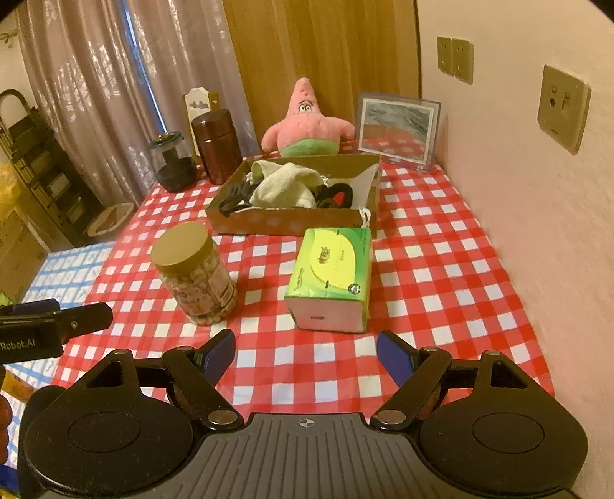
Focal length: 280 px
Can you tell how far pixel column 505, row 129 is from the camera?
338 millimeters
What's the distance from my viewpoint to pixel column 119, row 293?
514 millimeters
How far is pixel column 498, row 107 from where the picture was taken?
336 millimeters
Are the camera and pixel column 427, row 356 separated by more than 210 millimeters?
No
